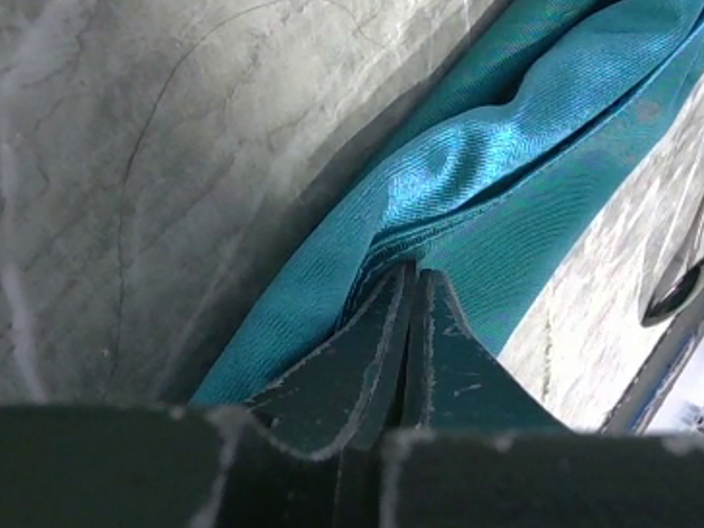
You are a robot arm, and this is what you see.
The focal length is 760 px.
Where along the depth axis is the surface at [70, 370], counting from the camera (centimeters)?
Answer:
10.5
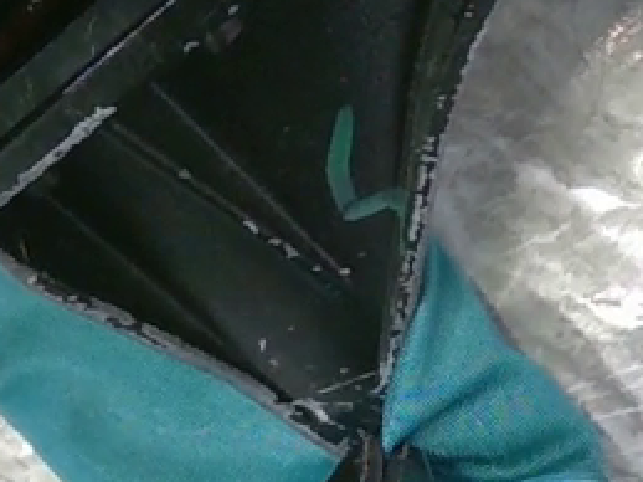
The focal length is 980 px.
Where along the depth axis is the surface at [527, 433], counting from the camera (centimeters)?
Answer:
14.7
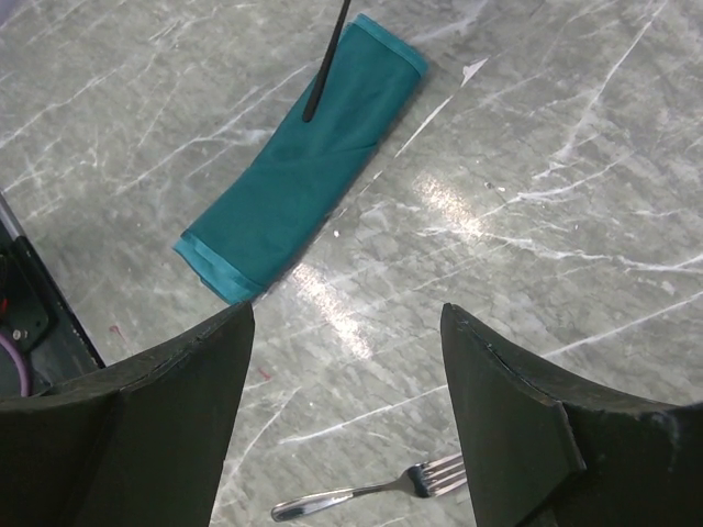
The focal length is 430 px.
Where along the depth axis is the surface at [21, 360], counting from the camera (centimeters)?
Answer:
44.0
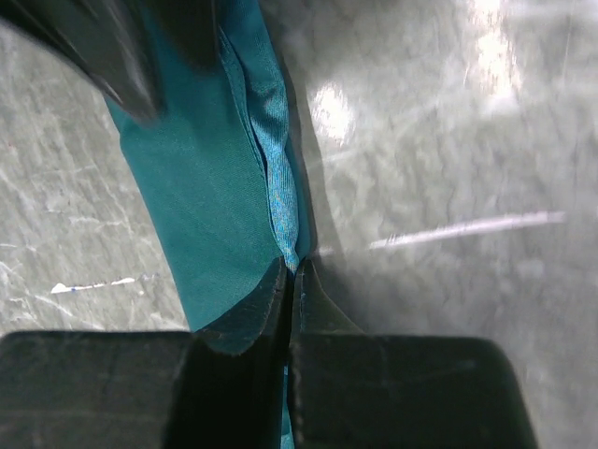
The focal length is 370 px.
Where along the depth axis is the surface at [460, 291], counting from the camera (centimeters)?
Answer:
13.1
